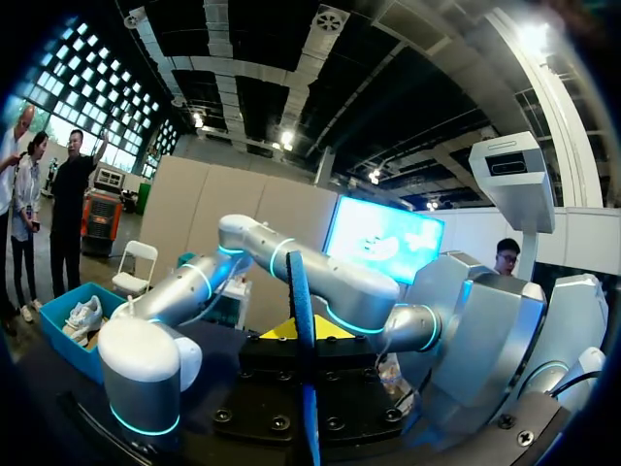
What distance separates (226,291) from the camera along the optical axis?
1649mm

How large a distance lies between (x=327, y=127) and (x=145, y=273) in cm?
596.8

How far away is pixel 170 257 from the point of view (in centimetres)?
207.6

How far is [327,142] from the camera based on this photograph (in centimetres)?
636.9

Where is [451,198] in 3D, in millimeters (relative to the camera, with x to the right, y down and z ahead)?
(5350, -1471, 6244)

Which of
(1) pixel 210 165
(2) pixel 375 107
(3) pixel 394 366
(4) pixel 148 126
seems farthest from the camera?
(4) pixel 148 126

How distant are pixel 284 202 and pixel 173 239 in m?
1.431

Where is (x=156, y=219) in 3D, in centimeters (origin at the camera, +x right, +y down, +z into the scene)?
(-190.0, -22.4, 204.5)

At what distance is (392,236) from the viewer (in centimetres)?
173.8

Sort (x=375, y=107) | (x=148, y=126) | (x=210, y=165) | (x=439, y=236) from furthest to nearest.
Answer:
(x=148, y=126)
(x=375, y=107)
(x=210, y=165)
(x=439, y=236)

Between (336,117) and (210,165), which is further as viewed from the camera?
(336,117)

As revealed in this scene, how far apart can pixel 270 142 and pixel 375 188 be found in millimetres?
4440

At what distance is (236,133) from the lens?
6960mm

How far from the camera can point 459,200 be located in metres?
6.069

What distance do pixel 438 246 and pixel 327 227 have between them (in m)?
1.169

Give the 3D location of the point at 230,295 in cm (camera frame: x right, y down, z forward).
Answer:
(-68.6, 50.6, 165.7)

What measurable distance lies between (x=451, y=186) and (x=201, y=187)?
24.641ft

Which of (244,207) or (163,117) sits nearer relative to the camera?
(244,207)

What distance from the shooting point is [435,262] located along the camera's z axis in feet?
1.584

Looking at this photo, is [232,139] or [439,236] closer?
[439,236]

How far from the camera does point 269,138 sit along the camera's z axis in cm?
692.6

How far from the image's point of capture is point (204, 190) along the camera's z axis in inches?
83.98

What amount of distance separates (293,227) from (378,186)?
20.958 ft
